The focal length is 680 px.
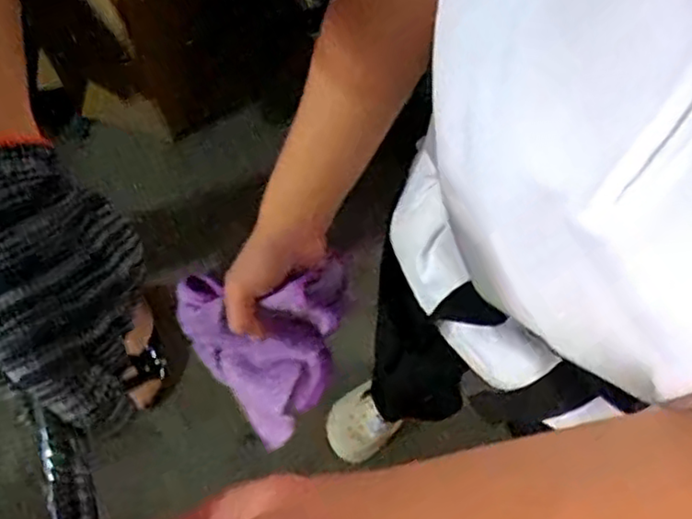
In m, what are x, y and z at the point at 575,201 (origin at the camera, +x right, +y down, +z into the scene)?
(0.097, -0.024, 0.288)

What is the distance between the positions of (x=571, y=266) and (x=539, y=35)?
0.106 meters

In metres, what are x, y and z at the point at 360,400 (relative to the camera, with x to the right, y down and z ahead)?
(0.026, 0.256, 1.235)

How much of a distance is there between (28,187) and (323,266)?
0.269 metres

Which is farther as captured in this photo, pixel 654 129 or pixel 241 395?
pixel 241 395

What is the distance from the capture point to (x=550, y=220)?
304 mm

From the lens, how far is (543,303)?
0.345m

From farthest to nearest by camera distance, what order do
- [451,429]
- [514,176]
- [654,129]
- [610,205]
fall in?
[451,429] → [514,176] → [610,205] → [654,129]

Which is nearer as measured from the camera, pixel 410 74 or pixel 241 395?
pixel 410 74

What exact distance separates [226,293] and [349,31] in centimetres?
20.9

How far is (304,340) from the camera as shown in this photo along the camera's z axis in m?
0.558

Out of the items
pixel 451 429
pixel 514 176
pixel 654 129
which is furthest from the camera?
pixel 451 429

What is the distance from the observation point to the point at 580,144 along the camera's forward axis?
272mm

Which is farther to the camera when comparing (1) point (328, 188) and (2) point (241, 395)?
(2) point (241, 395)

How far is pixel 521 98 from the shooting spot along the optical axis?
280 mm

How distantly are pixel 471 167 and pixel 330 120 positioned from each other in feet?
0.586

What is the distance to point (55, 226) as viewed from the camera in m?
0.300

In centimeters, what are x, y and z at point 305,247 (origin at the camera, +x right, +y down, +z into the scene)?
(-3.2, -1.0, 52.5)

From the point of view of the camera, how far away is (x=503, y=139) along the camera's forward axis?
0.298 m

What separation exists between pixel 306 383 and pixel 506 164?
0.315m

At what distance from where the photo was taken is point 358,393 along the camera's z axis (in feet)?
4.104

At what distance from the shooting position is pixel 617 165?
263 mm

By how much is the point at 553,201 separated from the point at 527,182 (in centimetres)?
1.4
